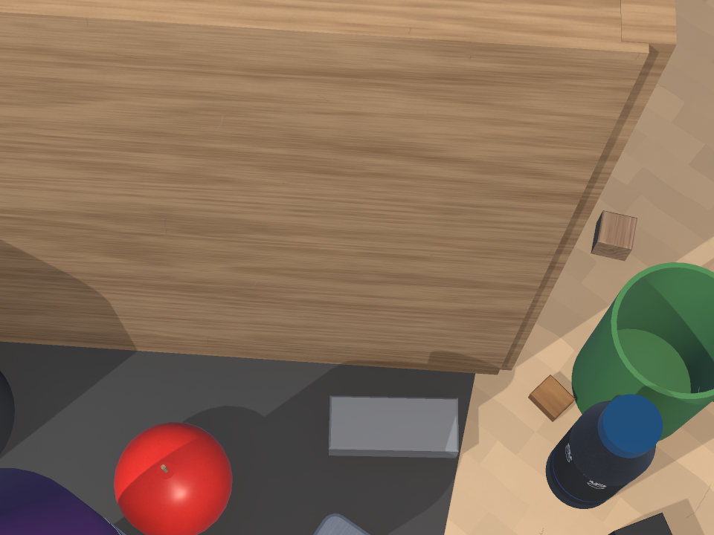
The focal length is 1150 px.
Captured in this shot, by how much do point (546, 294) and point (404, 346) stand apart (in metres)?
0.117

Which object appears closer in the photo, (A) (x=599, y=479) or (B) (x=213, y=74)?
(B) (x=213, y=74)

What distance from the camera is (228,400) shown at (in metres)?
0.712

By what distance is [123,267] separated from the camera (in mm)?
582

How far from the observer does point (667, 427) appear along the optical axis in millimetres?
664

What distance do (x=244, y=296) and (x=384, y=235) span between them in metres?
0.121

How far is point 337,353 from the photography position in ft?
2.293

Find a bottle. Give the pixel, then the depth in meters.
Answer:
(604, 451), 0.589 meters

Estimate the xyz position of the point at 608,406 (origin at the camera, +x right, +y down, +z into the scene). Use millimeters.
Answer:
(127, 70, 577)

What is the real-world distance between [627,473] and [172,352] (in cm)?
29.0

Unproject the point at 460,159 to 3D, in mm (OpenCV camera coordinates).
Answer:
(40, -42, 442)

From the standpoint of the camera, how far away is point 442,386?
717 mm

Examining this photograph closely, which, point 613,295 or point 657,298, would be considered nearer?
point 657,298

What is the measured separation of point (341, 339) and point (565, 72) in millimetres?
322

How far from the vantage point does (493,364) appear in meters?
0.699

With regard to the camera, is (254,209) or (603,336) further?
(603,336)

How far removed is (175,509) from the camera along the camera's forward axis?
63.2 cm

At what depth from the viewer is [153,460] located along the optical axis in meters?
0.637
